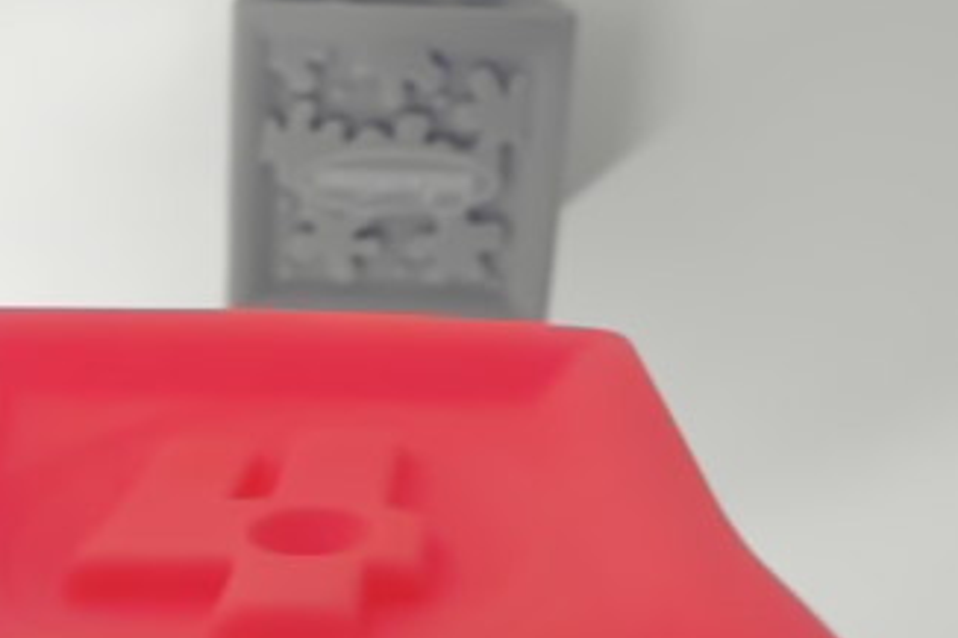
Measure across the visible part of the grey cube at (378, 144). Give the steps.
Real size ≈ 5.4 cm
Opposite edges: (234, 138), (562, 152)
Apparent size = sqrt((562 - 234)^2 + (152 - 138)^2) = 328 px
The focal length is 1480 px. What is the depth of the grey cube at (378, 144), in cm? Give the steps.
Depth = focal length * real size / apparent size = 1480 * 5.4 / 328 = 24.4 cm
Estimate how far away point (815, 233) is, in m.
0.30
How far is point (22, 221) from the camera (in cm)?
30.0
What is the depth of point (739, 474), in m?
0.31
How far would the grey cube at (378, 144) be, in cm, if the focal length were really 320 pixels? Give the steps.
Depth = focal length * real size / apparent size = 320 * 5.4 / 328 = 5.3 cm
